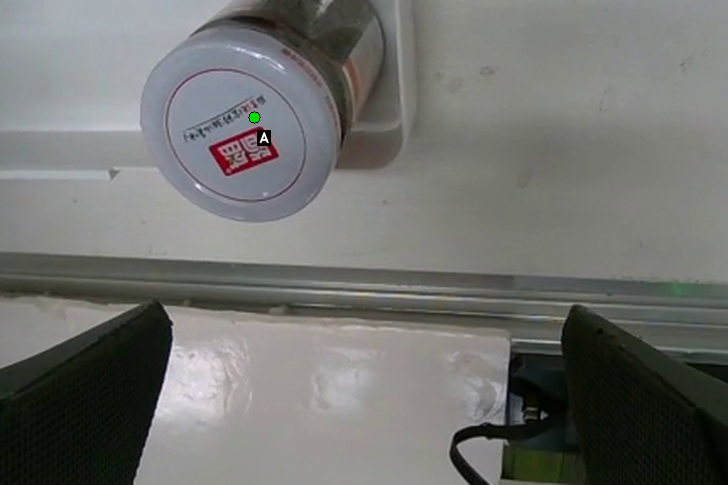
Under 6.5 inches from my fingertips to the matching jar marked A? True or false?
true
